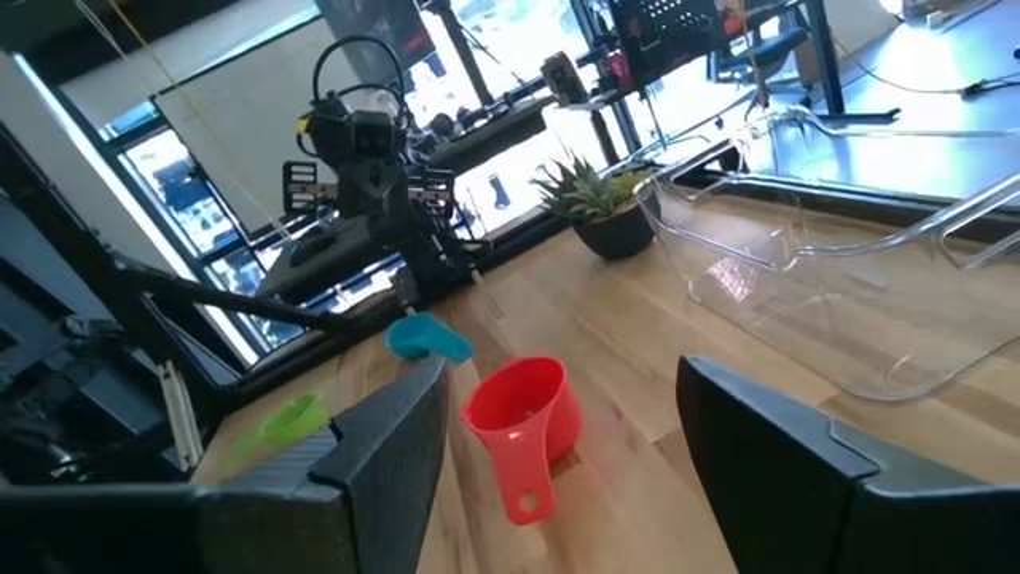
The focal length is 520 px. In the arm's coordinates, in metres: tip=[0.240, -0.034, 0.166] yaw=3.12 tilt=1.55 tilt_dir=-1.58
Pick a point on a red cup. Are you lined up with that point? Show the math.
Red cup: pixel (533, 440)
Spot straight below the gripper: below the picture
Gap right in the picture ≈ -0.065 m
Gap up in the picture ≈ 0.168 m
Picture right, in the arm's axes = (cos(yaw), sin(yaw)) = (cos(3.12), sin(3.12)) = (-1.000, 0.022)
Picture up, in the arm's axes = (-sin(yaw), cos(yaw)) = (-0.022, -1.000)
Move = gap right × picture right + gap up × picture up = -0.065 × (-1.000, 0.022) + 0.168 × (-0.022, -1.000) = (0.061, -0.169) m
Target = tip + move = (0.240, -0.034) + (0.061, -0.169) = (0.301, -0.203) m
Distance to move = √(0.061² + (-0.169)²) = 0.180 m
Lined up (within 0.02 m)? 0.180 ≥ 0.02, so no
